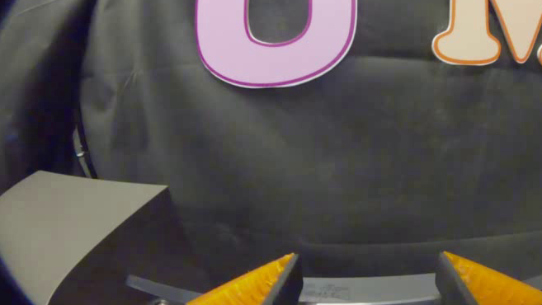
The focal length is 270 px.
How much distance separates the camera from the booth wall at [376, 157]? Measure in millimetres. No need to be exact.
384
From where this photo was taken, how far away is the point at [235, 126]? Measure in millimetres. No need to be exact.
433
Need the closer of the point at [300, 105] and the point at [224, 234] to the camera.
point at [300, 105]
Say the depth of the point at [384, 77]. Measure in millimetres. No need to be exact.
336
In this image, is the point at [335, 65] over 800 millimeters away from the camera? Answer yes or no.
no
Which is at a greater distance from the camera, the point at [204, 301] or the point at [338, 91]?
point at [338, 91]
